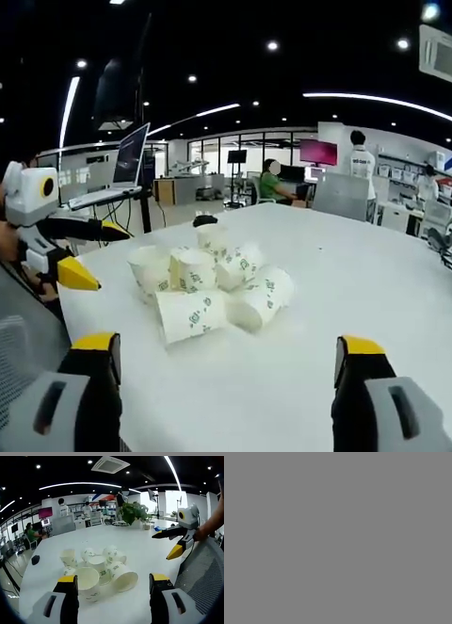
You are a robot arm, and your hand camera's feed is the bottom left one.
From the camera's point of view, is the white tabletop at [148, 550] or the potted plant at [135, 513] farther away?
Answer:
the potted plant
From this vantage point, how far off is the surface at [177, 550]?
Answer:
about 5.3 in
In three-dimensional space, how far apart are the potted plant at [135, 513] and the white tabletop at [148, 550]?
Answer:
about 19.8 in
